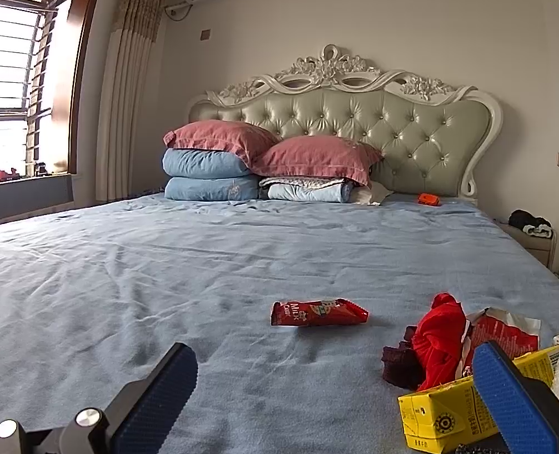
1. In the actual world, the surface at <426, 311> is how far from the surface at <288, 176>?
140.6 centimeters
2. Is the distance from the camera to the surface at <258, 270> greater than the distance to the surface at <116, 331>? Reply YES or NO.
YES
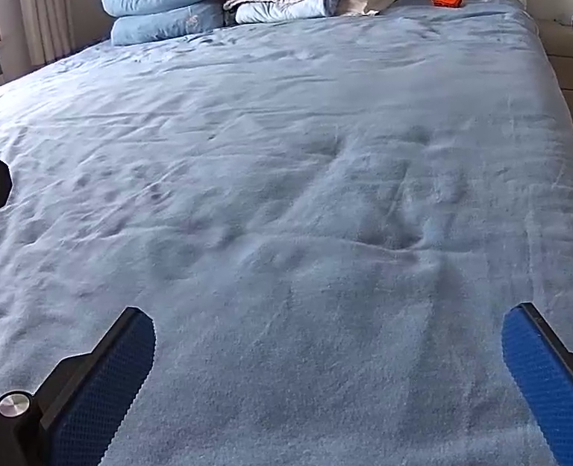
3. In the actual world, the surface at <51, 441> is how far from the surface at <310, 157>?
44.4 centimeters
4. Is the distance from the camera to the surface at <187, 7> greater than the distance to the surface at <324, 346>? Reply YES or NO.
YES
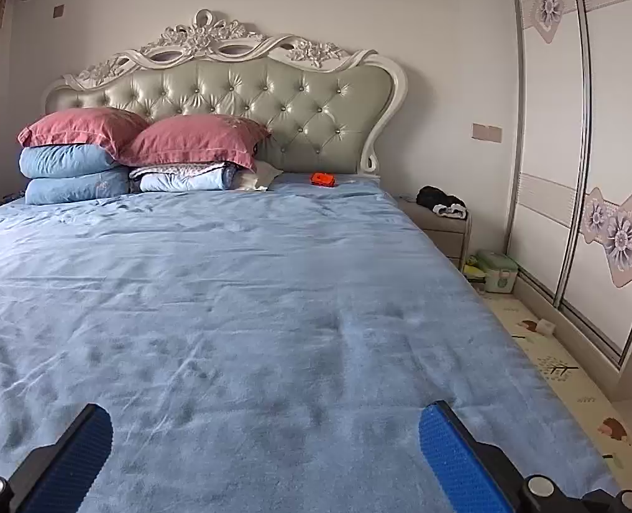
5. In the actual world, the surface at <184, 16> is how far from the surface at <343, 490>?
233.7 centimeters
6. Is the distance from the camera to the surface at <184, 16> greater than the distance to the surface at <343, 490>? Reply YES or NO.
YES
